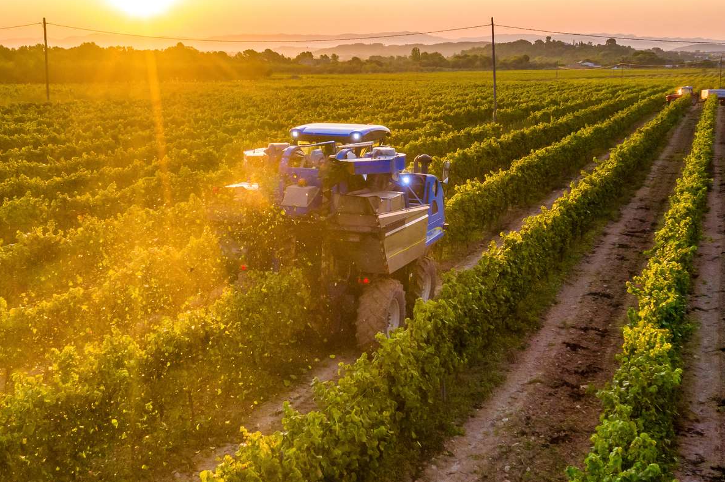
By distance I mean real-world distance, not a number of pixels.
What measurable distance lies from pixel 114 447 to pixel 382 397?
3.67 meters

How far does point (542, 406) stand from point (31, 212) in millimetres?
16366

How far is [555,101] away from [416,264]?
63.2m

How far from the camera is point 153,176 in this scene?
3068 cm

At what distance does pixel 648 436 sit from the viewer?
917cm

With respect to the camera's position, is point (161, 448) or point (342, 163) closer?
point (161, 448)

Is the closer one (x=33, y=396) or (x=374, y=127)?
(x=33, y=396)

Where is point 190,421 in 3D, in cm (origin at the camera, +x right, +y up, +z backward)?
(-255, -268, -1149)

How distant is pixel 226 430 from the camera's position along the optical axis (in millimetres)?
11732

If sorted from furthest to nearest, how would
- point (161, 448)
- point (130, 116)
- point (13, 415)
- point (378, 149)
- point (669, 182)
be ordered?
point (130, 116), point (669, 182), point (378, 149), point (161, 448), point (13, 415)

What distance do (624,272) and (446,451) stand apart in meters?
11.7

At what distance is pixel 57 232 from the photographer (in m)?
19.8

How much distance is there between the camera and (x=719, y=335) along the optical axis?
53.9 ft

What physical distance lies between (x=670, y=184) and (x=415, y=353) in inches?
1106

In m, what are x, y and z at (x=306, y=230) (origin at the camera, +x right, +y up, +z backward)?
(-1.00, 0.18, -13.98)

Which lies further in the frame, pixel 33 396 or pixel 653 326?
pixel 653 326

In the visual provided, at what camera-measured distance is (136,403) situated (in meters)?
10.5

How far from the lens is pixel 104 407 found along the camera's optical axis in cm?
1006

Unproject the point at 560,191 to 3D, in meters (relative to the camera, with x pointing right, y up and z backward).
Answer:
(8.55, 2.12, -34.50)

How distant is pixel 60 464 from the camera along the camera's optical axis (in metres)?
9.41

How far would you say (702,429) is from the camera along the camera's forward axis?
481 inches

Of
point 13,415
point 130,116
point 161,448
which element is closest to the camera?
point 13,415

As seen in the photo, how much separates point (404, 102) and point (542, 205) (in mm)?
43621
